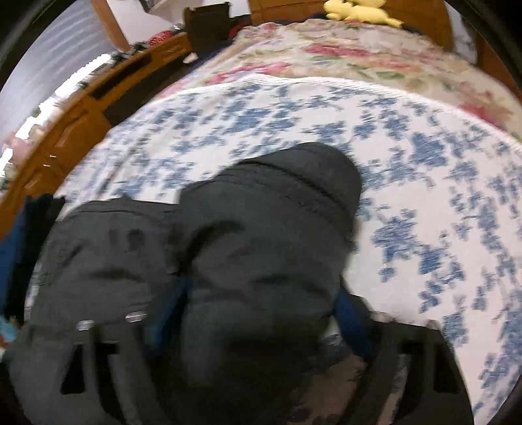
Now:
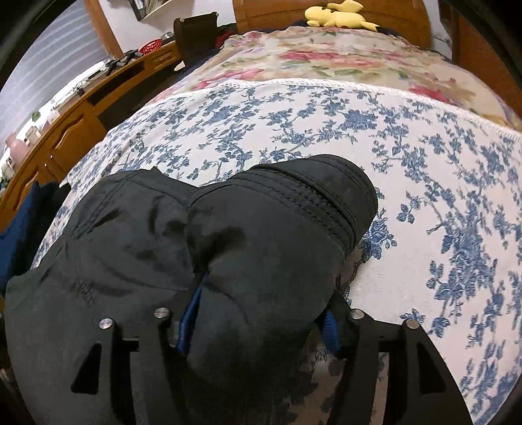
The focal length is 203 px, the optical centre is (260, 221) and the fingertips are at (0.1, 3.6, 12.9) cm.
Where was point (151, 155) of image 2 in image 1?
[156, 173]
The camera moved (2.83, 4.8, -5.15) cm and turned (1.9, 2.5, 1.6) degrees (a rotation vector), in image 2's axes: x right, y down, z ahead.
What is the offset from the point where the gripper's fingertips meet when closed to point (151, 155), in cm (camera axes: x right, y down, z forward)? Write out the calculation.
In image 1: (156, 173)
Lens distortion: too large to triangulate
Depth ~ 23.1 cm
Right of the camera ~ -14.6 cm
Down from the camera ~ -8.8 cm
Offset = (right, down, depth) - fingertips = (-14.6, -8.8, 23.1) - (0.1, 3.6, 12.9) = (-14.7, -12.4, 10.2) cm
Between the fingers? no
